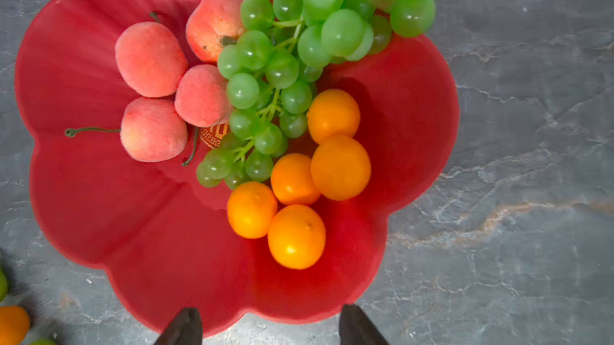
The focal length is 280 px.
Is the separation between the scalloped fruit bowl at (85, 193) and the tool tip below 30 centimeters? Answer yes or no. Yes
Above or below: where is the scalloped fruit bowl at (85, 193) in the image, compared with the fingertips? Above
